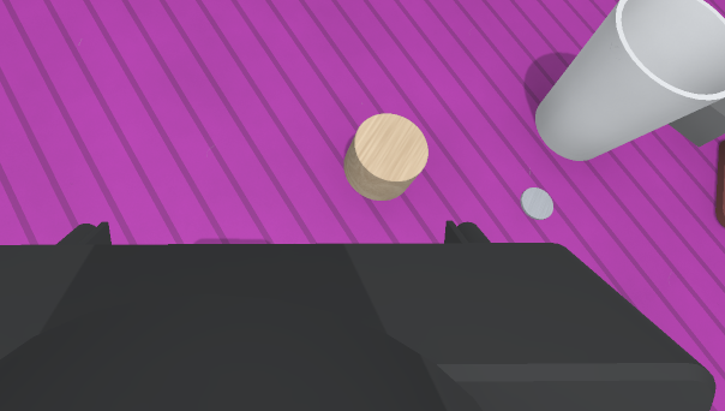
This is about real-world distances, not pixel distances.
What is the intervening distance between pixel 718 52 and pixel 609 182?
0.289ft

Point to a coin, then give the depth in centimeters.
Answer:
(537, 203), 30.3 centimeters

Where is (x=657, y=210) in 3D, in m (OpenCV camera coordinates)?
(0.181, 0.003, 0.325)

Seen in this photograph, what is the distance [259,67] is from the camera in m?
0.293

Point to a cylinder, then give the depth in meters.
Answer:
(385,156), 0.260 meters

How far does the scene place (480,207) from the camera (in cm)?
29.6

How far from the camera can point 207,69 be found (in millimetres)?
285

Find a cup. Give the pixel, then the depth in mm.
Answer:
(624, 89), 255 mm

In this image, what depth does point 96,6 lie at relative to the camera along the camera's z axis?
0.281m

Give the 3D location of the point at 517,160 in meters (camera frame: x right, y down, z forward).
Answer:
(0.095, -0.028, 0.314)

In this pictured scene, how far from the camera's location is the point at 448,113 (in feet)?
1.031

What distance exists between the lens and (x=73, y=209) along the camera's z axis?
9.37 inches

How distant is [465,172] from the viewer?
0.990 feet

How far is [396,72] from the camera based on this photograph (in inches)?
12.45

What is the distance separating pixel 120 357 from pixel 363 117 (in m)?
0.270

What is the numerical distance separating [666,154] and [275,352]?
14.57 inches
